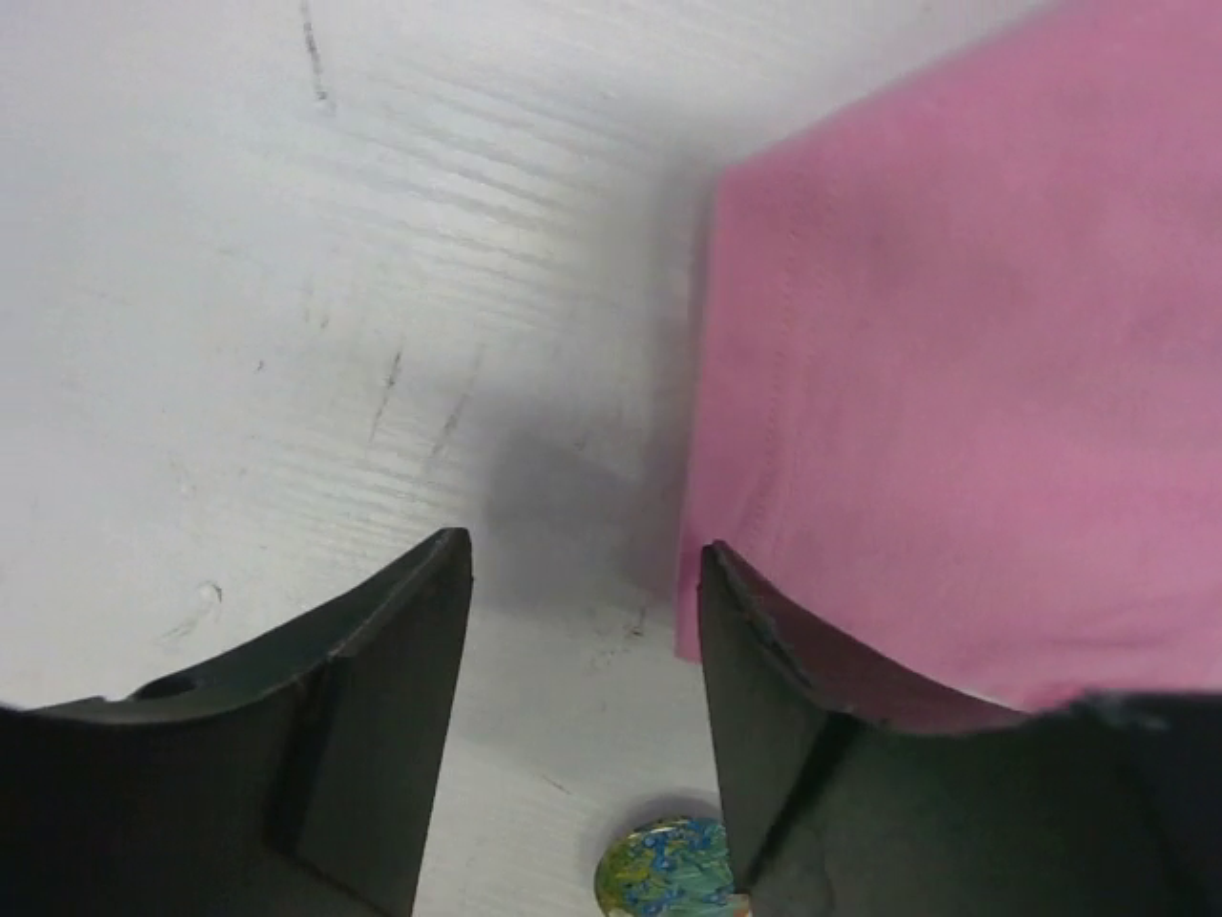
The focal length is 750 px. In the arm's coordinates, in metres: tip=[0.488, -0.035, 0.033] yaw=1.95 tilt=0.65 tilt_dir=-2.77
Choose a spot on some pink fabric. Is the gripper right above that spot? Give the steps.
Pink fabric: at (957, 444)
Spot straight below the gripper: (585, 529)
Gap right in the image ≈ 0.078 m
Gap up in the image ≈ 0.020 m
Image right, in the arm's axes = (cos(yaw), sin(yaw)) = (cos(1.95), sin(1.95)) = (-0.370, 0.929)
Image up, in the arm's axes = (-sin(yaw), cos(yaw)) = (-0.929, -0.370)
Move = gap right × image right + gap up × image up = 0.078 × (-0.370, 0.929) + 0.020 × (-0.929, -0.370) = (-0.047, 0.065) m
New position = tip + move = (0.488, -0.035) + (-0.047, 0.065) = (0.441, 0.030) m
Length of the move = √((-0.047)² + 0.065²) = 0.080 m
Lined up (within 0.02 m)? 0.080 ≥ 0.02, so no
